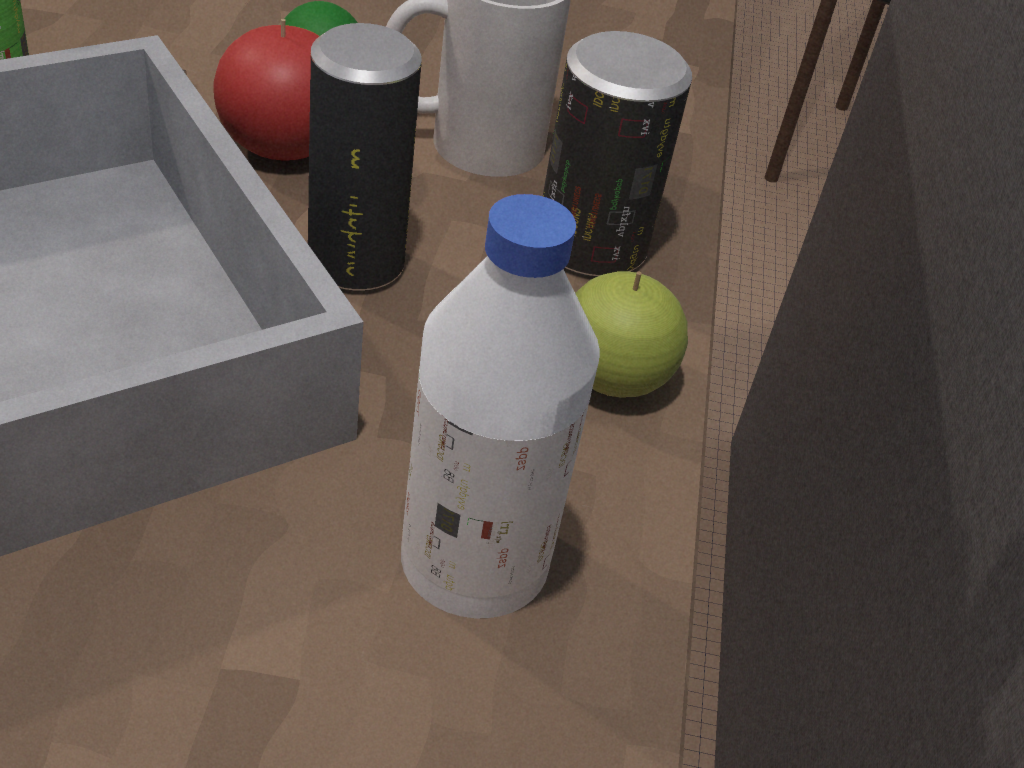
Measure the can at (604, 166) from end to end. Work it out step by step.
Actual size ≈ 13.3 cm
Edges: (578, 273), (637, 34)
Size in pixels = √((637 - 578)² + (273 - 34)²) = 246 px
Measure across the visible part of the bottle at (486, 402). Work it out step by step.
Actual size ≈ 6.4 cm
Edges: (417, 387), (583, 425)
Size in pixels = √((583 - 417)² + (425 - 387)²) = 170 px
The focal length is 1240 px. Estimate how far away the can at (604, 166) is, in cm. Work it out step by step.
Depth = focal length × actual size / size in pixels = 1240 × 13.3 / 246 = 67.0 cm
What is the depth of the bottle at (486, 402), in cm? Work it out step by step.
Depth = focal length × actual size / size in pixels = 1240 × 6.4 / 170 = 46.7 cm
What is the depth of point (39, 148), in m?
0.684
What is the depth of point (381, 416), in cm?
60.5
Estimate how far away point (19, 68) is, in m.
0.649
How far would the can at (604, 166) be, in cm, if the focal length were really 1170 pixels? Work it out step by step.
Depth = focal length × actual size / size in pixels = 1170 × 13.3 / 246 = 63.3 cm
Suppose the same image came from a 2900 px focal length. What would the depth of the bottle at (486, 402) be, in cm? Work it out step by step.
Depth = focal length × actual size / size in pixels = 2900 × 6.4 / 170 = 109.2 cm
